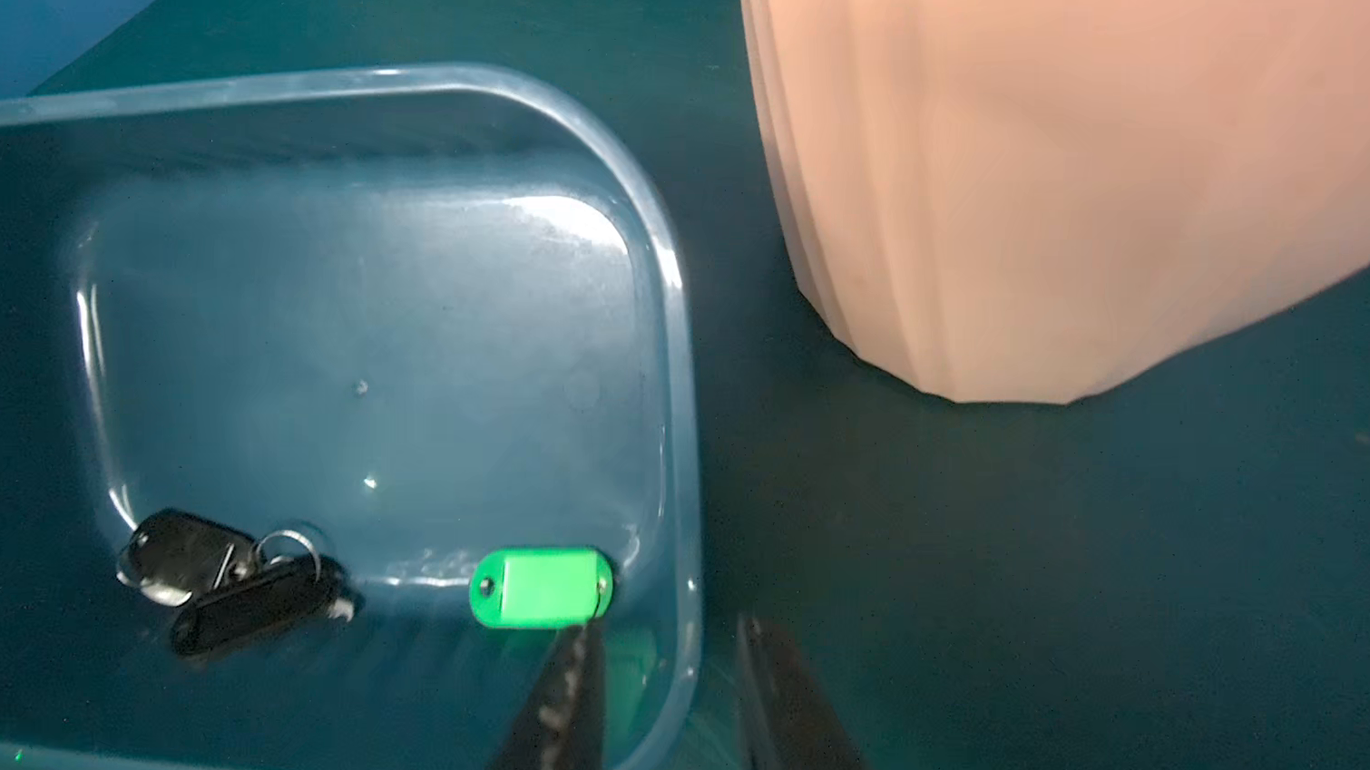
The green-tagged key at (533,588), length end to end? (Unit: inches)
1.9 in

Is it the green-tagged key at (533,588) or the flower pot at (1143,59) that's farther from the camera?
the green-tagged key

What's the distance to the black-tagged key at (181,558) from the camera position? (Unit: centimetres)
21.2 cm

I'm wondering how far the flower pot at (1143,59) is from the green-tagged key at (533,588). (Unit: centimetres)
19.1 cm

